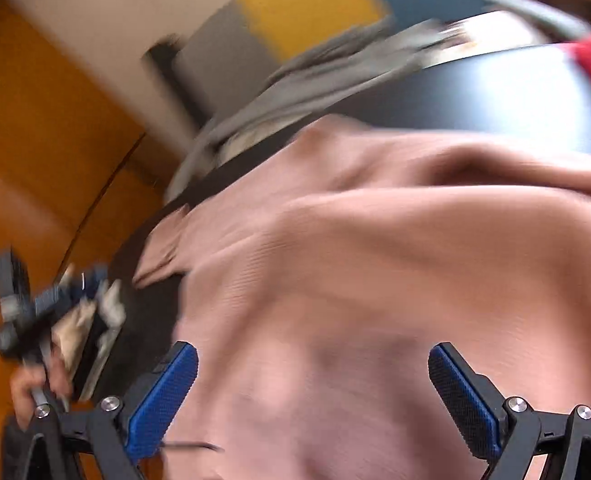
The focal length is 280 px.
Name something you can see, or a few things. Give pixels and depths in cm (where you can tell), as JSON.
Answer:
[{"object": "pink sweater", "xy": [403, 283]}, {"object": "dark table", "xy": [517, 92], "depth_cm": 21.4}]

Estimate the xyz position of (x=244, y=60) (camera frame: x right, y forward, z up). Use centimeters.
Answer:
(-18.5, 82.3, 62.8)

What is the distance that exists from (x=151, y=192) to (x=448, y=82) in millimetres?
1307

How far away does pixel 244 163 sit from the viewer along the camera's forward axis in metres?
0.487

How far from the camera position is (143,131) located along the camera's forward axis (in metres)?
1.271

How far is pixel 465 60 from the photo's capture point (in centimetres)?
30.1

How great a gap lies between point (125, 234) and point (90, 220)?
0.178 m

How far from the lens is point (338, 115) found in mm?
394

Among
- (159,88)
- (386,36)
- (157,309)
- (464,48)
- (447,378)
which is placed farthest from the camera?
(159,88)

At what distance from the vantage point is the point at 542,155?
0.424 ft

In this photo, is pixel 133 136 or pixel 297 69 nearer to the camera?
pixel 297 69

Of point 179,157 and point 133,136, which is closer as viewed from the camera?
point 133,136

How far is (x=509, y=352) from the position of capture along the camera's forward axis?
0.345ft

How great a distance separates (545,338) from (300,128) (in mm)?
437

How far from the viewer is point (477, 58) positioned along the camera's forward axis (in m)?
0.288

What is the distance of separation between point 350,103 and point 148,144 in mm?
1284

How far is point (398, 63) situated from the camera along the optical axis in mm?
526

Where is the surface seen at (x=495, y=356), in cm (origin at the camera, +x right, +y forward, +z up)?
(10.4, 10.9, -5.9)
